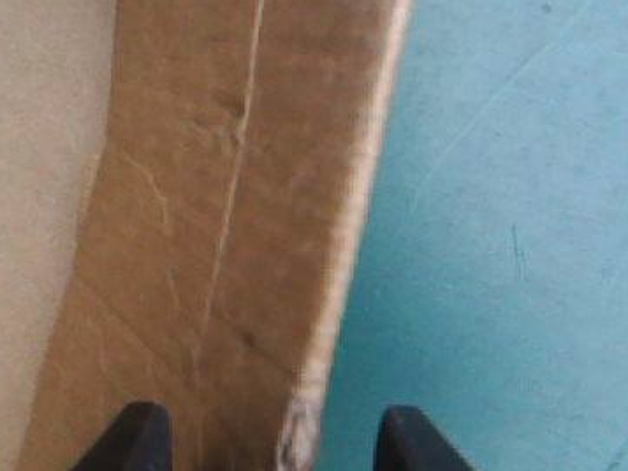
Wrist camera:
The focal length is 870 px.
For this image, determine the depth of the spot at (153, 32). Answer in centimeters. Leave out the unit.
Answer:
17.4
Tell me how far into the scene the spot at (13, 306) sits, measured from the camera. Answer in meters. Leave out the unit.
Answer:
0.208
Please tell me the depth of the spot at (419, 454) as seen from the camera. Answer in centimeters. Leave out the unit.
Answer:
10.3
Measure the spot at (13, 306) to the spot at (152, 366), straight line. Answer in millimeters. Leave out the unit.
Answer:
74
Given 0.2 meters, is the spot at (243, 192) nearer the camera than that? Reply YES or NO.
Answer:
YES.
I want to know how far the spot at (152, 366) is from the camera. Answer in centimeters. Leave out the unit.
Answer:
15.0
